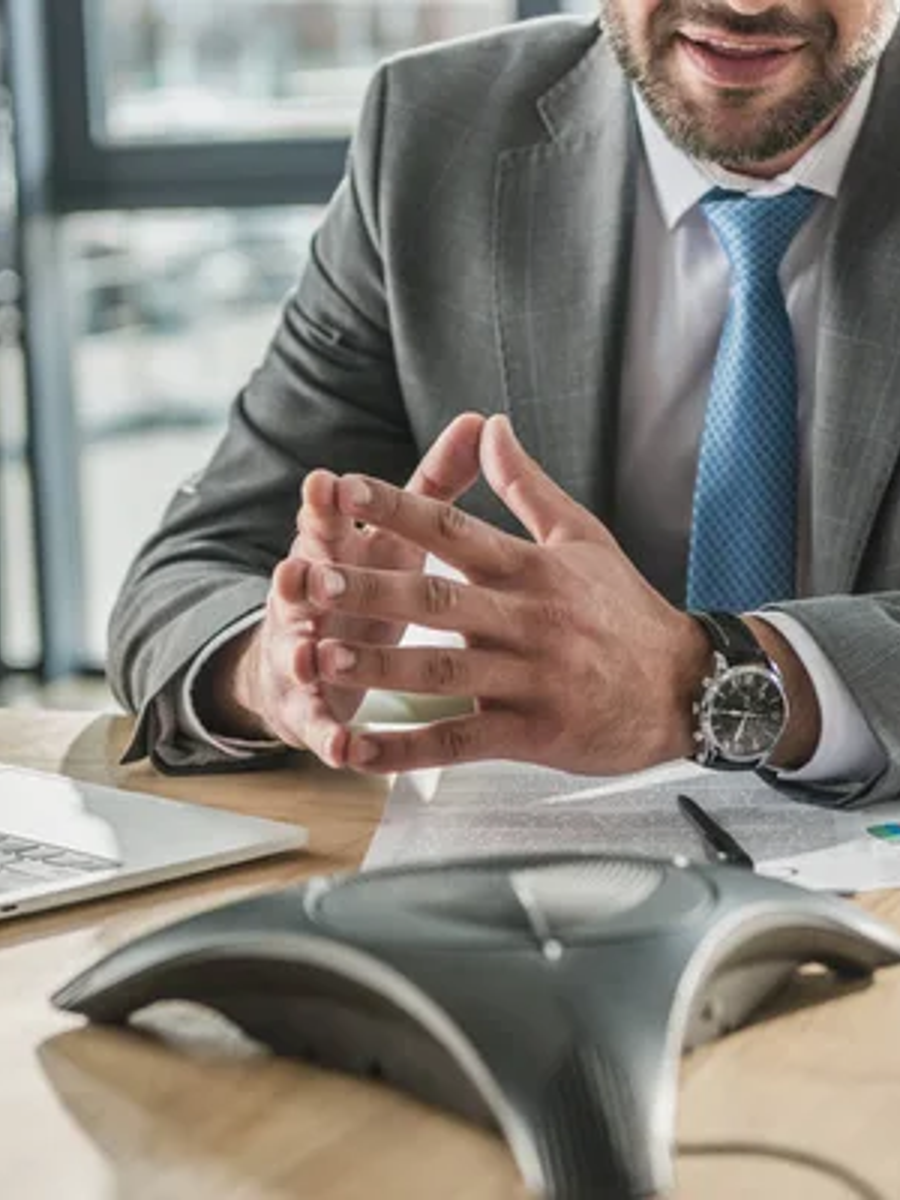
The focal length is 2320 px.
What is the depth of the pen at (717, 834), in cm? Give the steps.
Edges: (677, 795), (750, 869)
True span across the line of sight ≈ 4.4 cm
Span in the image = √((750 - 677)² + (869 - 795)²) = 104 px
Depth = focal length · true span / span in the image = 2320 · 4.4 / 104 = 98.2 cm
